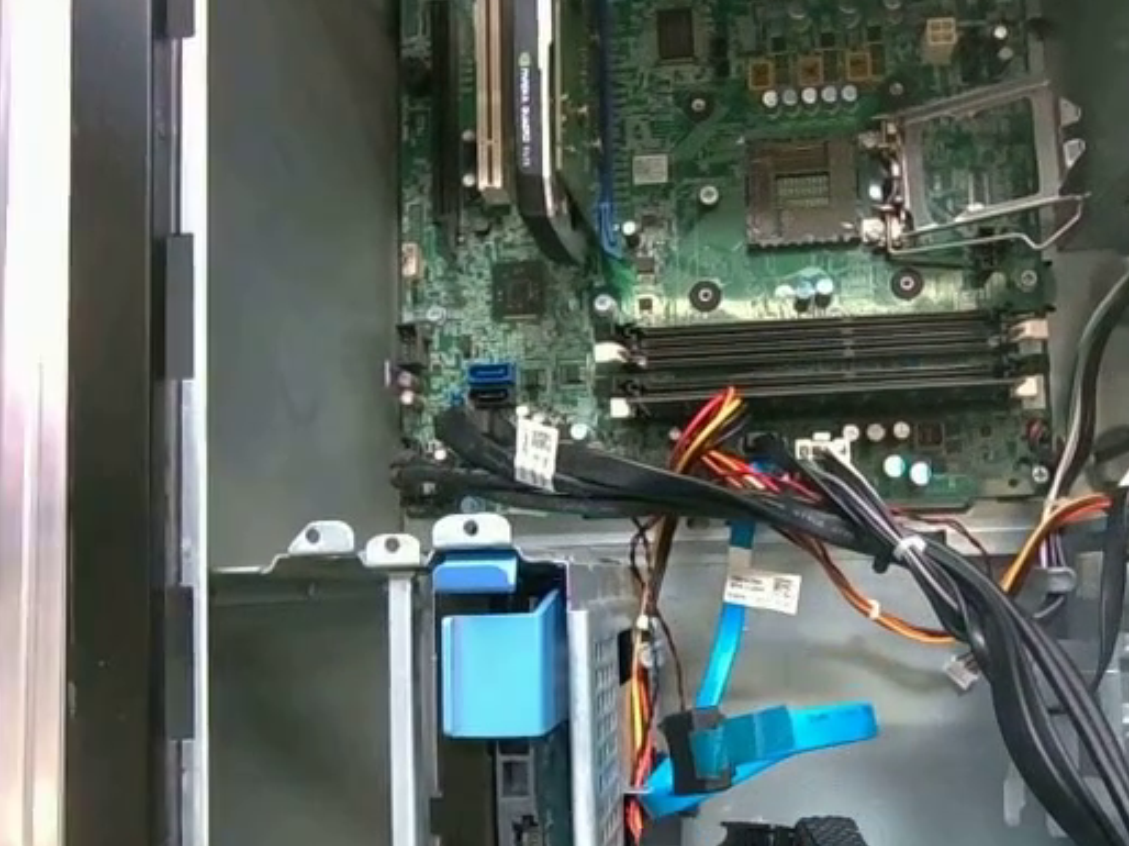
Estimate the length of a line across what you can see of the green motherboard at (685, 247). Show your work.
True size ≈ 23.9 cm
Opposite edges: (403, 247), (1037, 247)
Apparent size = 1037 − 403 = 634 px
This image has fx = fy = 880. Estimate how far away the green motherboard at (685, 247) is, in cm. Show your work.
Depth = focal length × true size / apparent size = 880 × 23.9 / 634 = 33.2 cm
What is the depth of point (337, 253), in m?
0.293
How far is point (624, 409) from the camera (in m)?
0.309
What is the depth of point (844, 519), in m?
0.268
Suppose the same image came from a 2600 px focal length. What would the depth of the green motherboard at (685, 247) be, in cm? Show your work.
Depth = focal length × true size / apparent size = 2600 × 23.9 / 634 = 98.0 cm
